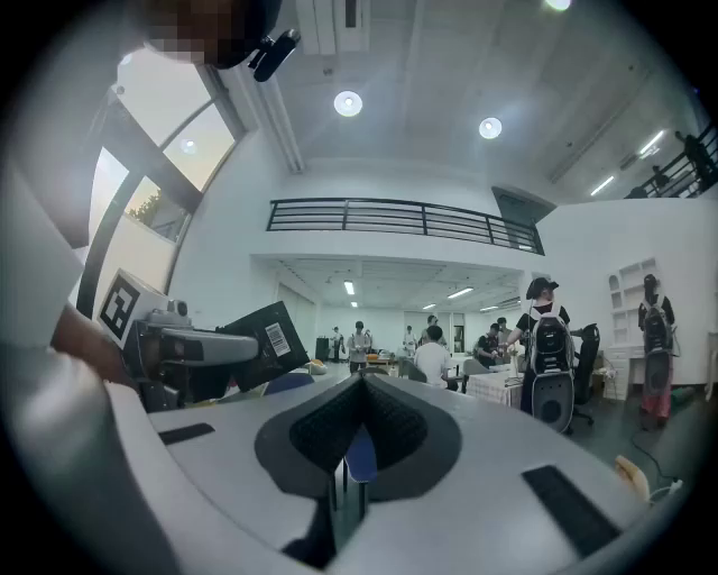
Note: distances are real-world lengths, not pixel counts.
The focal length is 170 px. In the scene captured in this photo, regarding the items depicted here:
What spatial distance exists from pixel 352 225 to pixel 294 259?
1647 millimetres

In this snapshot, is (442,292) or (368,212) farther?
(442,292)

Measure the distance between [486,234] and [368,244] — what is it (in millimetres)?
2839

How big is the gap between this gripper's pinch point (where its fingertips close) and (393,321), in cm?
709.7

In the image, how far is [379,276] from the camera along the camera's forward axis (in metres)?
4.692

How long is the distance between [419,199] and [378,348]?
555.7cm

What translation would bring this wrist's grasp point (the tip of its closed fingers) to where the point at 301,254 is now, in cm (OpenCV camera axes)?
(-112.3, -71.3, 296.9)

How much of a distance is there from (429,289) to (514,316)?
462.3cm

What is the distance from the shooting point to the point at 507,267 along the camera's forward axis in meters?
2.909

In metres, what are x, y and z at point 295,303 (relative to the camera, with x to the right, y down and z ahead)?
(-2.178, 0.488, 5.433)

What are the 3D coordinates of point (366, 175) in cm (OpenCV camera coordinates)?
(13.7, -284.1, 377.6)

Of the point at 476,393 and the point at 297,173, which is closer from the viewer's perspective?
the point at 476,393

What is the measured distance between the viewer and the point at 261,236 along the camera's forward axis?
3.170 meters

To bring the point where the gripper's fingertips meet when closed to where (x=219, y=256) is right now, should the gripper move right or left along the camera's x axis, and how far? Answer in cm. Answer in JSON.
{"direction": "left", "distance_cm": 226.7}

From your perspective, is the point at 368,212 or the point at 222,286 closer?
the point at 222,286

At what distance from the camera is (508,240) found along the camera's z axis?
10.803 ft

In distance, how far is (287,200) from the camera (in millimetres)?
3511

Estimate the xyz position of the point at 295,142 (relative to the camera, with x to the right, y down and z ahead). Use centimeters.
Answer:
(-151.3, -341.6, 305.4)

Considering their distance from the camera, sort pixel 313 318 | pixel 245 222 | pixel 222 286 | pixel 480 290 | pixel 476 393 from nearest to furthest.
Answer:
pixel 476 393, pixel 222 286, pixel 245 222, pixel 480 290, pixel 313 318

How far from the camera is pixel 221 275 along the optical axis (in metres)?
2.324

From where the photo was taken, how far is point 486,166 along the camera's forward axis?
3.402m

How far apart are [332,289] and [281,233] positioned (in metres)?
3.124

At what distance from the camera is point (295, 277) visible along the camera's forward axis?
5.003m

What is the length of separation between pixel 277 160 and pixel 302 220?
182.8 cm

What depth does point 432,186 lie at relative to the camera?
12.186 ft

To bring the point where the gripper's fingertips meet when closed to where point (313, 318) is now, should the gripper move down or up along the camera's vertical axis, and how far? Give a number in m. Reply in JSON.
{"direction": "down", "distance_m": 1.208}

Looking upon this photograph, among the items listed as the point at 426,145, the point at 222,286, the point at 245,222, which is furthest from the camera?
the point at 426,145
